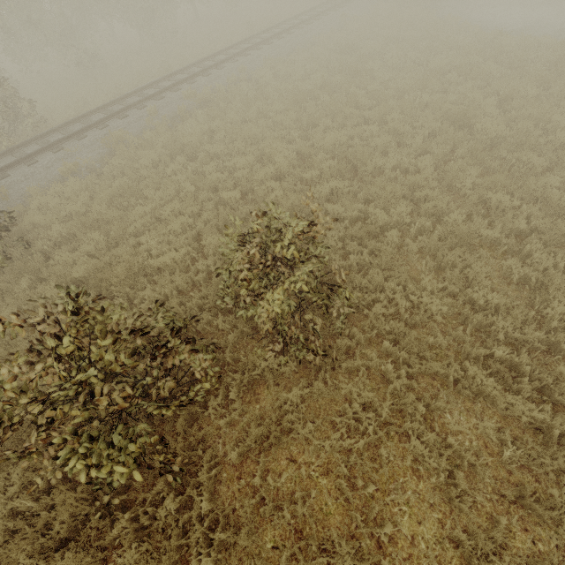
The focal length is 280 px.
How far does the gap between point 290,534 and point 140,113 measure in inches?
594

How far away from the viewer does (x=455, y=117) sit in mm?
8812

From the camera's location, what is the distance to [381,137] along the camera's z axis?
827 cm

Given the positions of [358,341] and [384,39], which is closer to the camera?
[358,341]

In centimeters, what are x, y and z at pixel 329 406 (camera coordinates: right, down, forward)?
(77, 201, 459)

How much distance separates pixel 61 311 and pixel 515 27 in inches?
887

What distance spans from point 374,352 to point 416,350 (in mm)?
743

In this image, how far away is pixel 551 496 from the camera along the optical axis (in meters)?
3.57

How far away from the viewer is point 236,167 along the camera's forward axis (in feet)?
31.2

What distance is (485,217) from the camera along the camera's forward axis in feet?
21.4

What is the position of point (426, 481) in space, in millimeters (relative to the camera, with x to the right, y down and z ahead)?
(1953, 2694, 3822)

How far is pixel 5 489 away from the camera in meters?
4.25

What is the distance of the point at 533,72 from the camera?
9.77m

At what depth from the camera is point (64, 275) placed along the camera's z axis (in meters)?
6.98

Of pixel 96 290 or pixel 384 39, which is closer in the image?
pixel 96 290

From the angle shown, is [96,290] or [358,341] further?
[96,290]

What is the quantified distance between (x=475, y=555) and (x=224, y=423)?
3439 millimetres

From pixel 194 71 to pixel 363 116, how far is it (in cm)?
1013

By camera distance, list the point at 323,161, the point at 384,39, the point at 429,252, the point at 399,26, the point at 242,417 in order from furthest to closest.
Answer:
1. the point at 399,26
2. the point at 384,39
3. the point at 323,161
4. the point at 429,252
5. the point at 242,417

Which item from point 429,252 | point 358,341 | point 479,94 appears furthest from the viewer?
point 479,94

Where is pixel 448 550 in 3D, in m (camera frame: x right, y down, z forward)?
(2.00, 3.23, 3.41)

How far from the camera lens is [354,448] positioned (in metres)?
4.18

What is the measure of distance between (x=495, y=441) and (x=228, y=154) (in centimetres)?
1043
